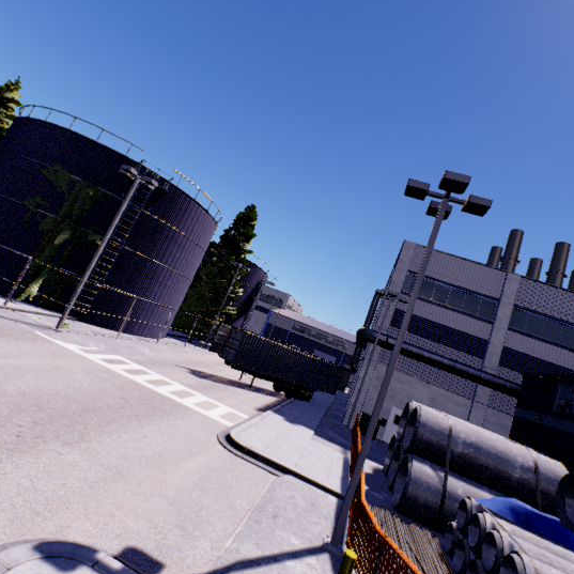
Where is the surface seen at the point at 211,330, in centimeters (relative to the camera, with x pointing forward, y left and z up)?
(3891, 833, -481)

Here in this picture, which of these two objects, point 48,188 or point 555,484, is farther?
point 48,188

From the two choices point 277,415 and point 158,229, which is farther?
point 158,229

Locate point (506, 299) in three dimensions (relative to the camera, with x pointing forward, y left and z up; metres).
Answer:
(24.99, -16.53, -0.95)

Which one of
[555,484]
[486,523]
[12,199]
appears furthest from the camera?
[12,199]

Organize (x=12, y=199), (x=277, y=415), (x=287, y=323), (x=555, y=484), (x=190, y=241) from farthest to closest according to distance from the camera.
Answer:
(x=287, y=323), (x=190, y=241), (x=12, y=199), (x=277, y=415), (x=555, y=484)

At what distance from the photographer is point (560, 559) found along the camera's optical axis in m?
8.08

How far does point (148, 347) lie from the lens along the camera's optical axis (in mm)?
25591

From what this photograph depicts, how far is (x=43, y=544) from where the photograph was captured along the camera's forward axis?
17.9 ft

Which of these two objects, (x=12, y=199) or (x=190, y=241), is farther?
(x=190, y=241)

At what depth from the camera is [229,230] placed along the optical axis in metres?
42.4

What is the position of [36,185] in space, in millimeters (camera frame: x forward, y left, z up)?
(24294, 17263, 7088)

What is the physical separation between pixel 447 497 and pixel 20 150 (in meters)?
32.7

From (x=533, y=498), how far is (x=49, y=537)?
1473 cm

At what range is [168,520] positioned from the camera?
7.60 metres

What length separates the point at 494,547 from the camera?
8.73m

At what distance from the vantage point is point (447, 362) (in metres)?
23.7

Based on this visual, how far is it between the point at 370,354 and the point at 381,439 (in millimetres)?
5979

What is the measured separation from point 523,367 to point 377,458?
13208mm

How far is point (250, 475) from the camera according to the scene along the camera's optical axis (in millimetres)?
11309

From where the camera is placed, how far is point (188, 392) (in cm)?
1820

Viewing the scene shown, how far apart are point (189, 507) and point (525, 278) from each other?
27140 millimetres

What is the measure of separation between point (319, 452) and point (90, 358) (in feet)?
38.8
